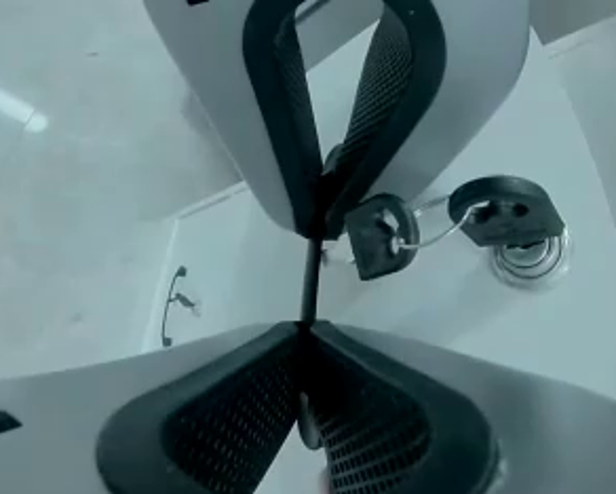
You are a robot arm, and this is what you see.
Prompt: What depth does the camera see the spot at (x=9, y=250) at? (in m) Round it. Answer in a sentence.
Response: From the lens, the spot at (x=9, y=250) is about 0.42 m away.

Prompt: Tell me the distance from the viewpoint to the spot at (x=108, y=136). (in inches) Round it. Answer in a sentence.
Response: The spot at (x=108, y=136) appears at a camera distance of 21 in.

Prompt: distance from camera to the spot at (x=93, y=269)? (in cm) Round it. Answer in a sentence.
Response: In camera coordinates, the spot at (x=93, y=269) has a depth of 52 cm.

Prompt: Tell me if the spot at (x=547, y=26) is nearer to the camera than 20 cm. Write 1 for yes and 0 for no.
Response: 0

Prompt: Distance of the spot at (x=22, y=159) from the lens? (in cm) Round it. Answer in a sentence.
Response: The range from the camera to the spot at (x=22, y=159) is 43 cm.

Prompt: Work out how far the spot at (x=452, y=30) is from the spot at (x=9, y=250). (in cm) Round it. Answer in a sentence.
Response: The spot at (x=9, y=250) lies at a distance from the spot at (x=452, y=30) of about 64 cm.

